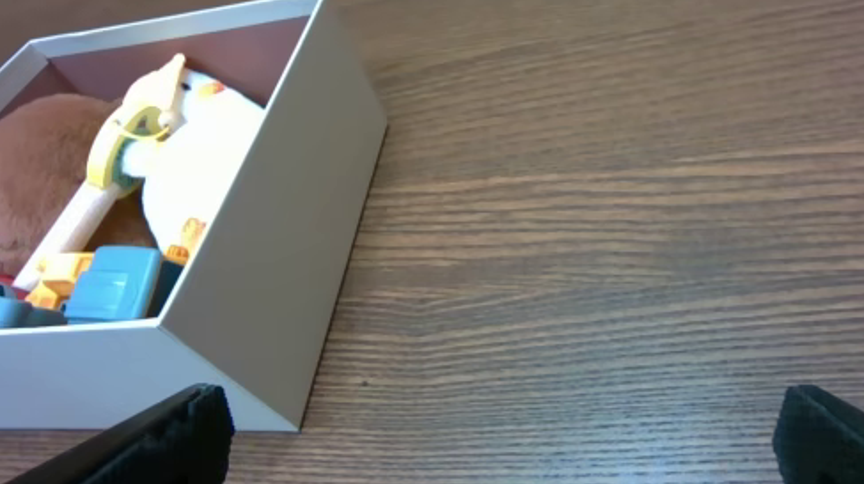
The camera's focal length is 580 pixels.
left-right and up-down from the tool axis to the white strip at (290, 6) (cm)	left by 11.0; up by 4.3
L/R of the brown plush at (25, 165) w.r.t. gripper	left
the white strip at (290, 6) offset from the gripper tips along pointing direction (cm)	24.6
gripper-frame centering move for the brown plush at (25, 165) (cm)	left by 22.3; down by 2.2
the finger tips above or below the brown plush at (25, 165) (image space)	below
